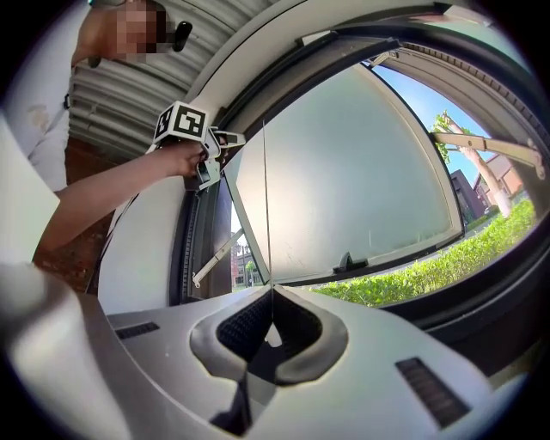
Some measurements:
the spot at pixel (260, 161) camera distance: 56.4 cm
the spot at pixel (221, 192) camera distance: 62.5 cm
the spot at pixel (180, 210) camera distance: 47.3 cm
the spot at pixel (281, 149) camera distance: 50.1 cm
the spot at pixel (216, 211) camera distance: 56.6 cm
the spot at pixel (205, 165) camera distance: 22.6 cm
